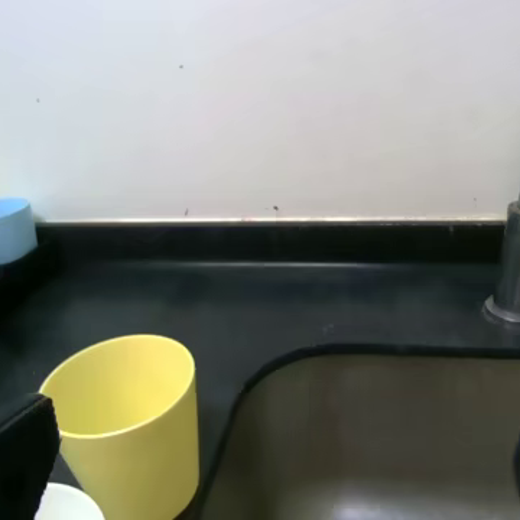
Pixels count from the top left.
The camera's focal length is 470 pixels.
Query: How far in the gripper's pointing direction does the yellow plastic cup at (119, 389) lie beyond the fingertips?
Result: 5.0 inches
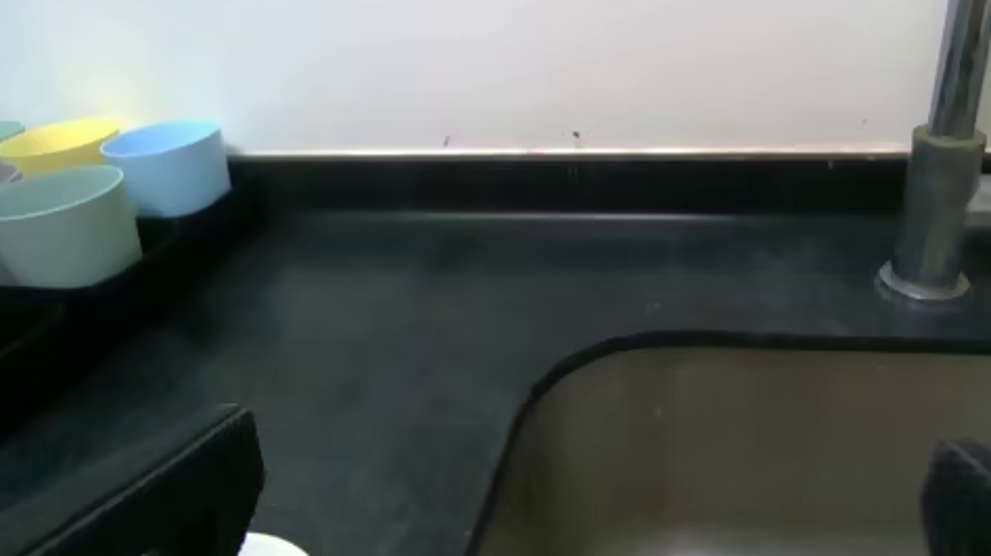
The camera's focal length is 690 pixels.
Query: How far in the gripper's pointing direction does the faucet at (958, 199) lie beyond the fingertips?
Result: 9.8 inches
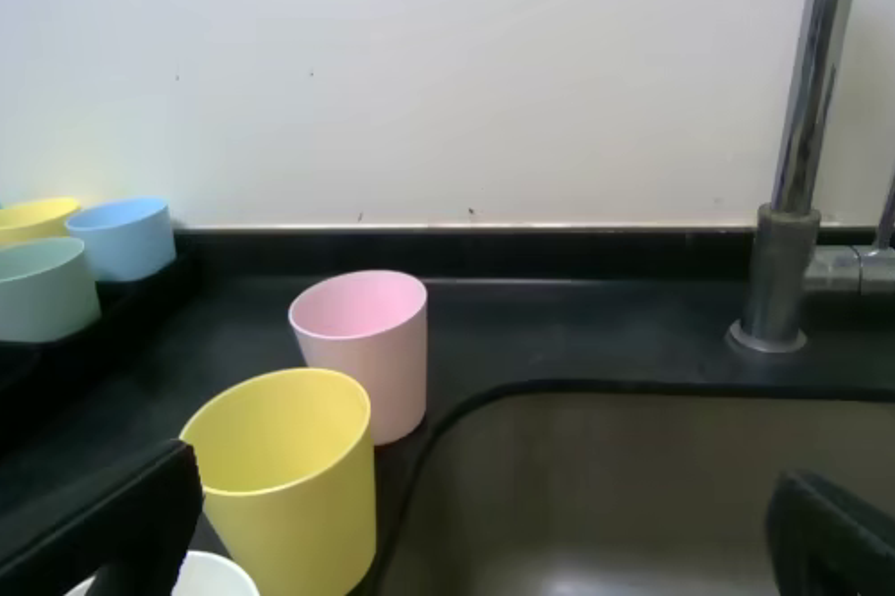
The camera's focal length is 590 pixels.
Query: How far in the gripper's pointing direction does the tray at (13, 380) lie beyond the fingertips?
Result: 7.9 inches
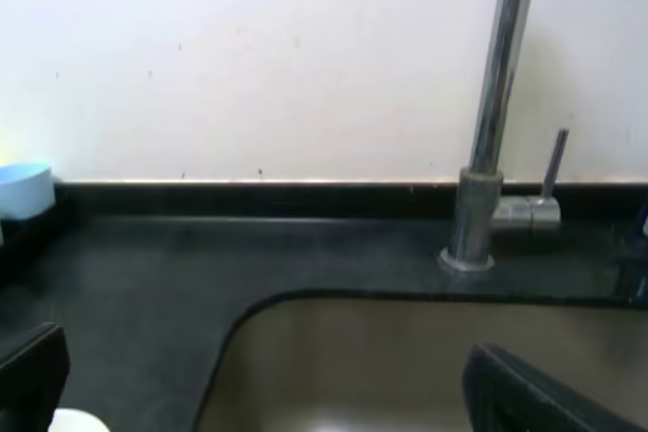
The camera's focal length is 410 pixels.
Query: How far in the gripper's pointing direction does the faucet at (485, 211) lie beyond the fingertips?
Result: 9.7 inches
